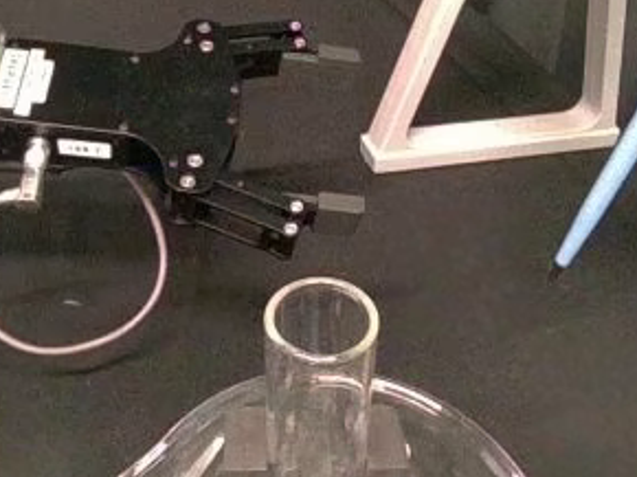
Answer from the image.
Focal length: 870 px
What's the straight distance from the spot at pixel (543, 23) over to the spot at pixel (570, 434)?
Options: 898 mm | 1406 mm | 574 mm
574 mm
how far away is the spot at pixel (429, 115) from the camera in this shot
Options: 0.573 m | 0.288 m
0.573 m
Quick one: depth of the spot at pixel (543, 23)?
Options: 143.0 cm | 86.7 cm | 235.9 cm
86.7 cm
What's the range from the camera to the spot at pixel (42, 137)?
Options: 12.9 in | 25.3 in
12.9 in
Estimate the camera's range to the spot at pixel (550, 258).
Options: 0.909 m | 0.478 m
0.478 m
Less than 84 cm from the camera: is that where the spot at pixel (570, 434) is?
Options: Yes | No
Yes
